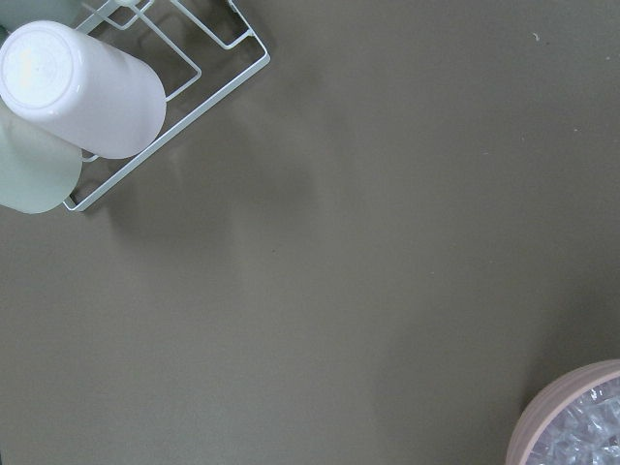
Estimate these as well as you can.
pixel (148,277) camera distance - 42 cm
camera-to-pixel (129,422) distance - 42 cm
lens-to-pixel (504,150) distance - 38 cm
